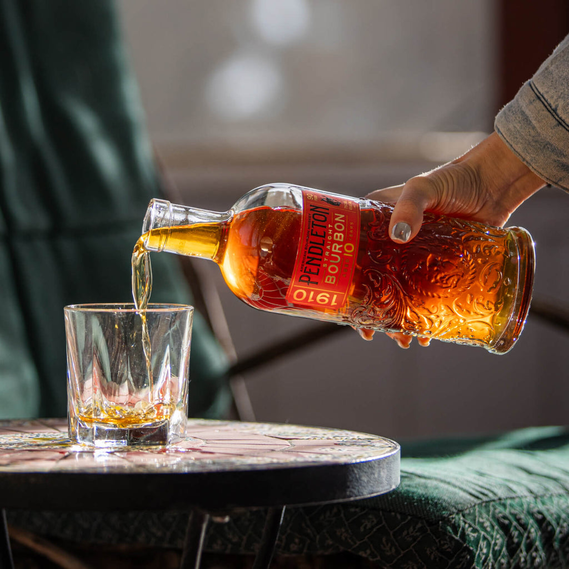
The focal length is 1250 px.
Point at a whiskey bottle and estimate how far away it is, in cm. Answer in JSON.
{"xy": [355, 263], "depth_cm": 88.3}
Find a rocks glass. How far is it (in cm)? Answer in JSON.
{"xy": [127, 373], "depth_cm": 84.6}
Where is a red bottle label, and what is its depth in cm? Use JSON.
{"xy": [325, 251], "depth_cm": 87.0}
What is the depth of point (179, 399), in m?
0.868
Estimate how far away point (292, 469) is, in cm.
74.7
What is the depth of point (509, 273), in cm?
94.1
